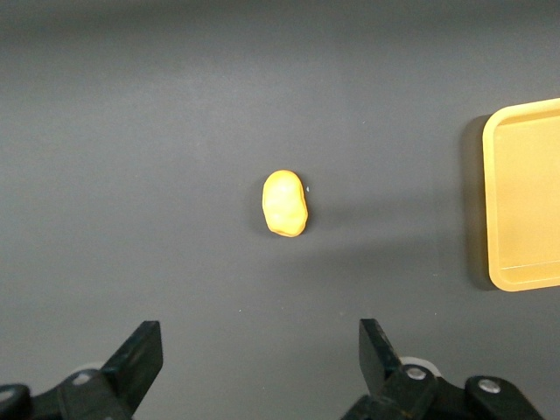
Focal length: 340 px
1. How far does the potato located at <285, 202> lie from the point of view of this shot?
The camera is 445 mm from the potato located at <285, 202>.
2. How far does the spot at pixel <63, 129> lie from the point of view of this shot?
The camera is 486 mm from the spot at pixel <63, 129>.
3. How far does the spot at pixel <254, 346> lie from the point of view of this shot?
The camera is 545 mm from the spot at pixel <254, 346>.
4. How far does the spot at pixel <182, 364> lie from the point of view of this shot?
The camera is 554 mm from the spot at pixel <182, 364>.
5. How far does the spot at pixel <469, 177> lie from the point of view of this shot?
The camera is 485 mm from the spot at pixel <469, 177>.
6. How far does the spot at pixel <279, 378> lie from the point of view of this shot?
The camera is 554 mm from the spot at pixel <279, 378>.
